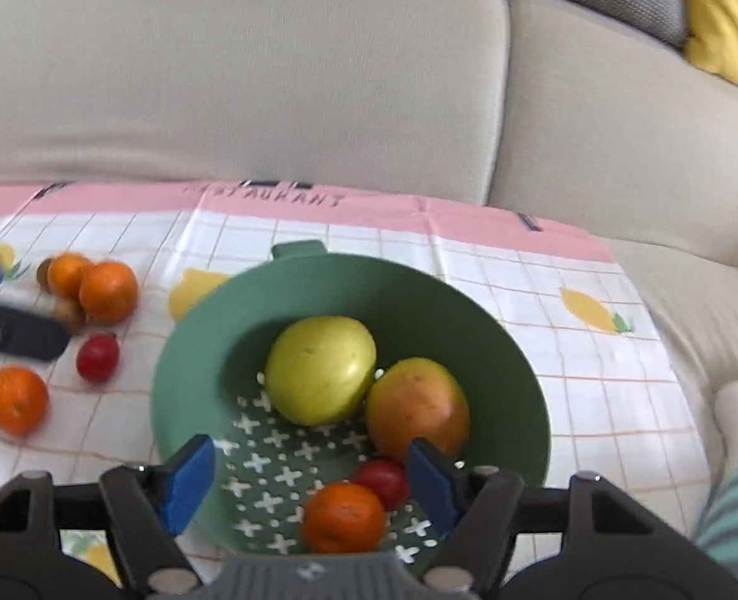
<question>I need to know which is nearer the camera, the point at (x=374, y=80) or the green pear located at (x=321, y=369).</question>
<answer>The green pear located at (x=321, y=369)</answer>
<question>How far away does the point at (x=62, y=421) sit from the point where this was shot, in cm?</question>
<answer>25.6 centimeters</answer>
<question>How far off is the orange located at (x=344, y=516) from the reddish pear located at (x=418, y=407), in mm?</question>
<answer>71 millimeters</answer>
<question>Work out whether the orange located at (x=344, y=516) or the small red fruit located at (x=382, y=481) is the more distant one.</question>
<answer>The small red fruit</answer>
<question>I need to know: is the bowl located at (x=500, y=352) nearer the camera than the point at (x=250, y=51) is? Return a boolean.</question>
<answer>True</answer>
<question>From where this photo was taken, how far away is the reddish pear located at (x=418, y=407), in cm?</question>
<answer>25.1 centimeters</answer>
